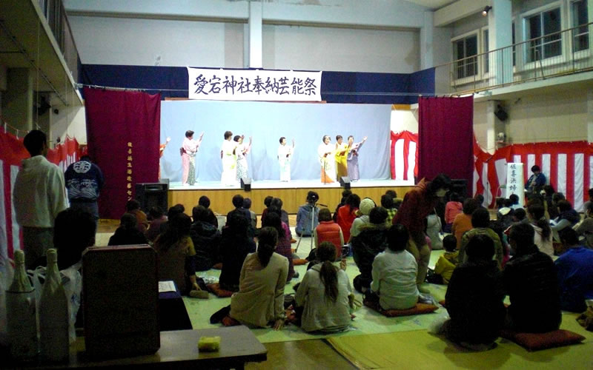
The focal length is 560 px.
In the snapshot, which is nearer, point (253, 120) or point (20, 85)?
point (20, 85)

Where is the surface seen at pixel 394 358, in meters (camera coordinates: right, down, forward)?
(0.62, 1.10, 3.53)

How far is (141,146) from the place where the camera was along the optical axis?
9.82m

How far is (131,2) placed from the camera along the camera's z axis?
13859mm

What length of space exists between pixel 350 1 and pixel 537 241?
1086 centimetres

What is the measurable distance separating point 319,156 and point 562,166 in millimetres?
5821

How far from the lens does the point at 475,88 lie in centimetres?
1460

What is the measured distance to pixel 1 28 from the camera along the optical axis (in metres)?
6.46

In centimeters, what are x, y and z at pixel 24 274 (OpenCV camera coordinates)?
(-72, 24, 148)

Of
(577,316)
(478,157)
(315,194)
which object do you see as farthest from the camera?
(478,157)

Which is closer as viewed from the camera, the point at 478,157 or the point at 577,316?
the point at 577,316

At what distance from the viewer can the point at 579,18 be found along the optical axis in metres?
12.0

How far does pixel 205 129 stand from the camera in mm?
14477

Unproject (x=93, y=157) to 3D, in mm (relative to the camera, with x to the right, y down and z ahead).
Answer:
(-3454, -461, 9539)

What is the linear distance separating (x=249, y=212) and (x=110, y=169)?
3.99 m

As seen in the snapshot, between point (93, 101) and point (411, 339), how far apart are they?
751 cm

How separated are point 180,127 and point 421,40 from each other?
722cm

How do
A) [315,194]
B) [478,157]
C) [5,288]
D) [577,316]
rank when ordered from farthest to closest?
[478,157] > [315,194] > [577,316] > [5,288]

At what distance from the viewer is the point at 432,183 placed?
4781mm

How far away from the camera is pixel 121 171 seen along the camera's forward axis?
380 inches

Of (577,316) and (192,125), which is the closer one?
(577,316)

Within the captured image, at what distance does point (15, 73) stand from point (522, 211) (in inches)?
313

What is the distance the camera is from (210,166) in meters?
14.7
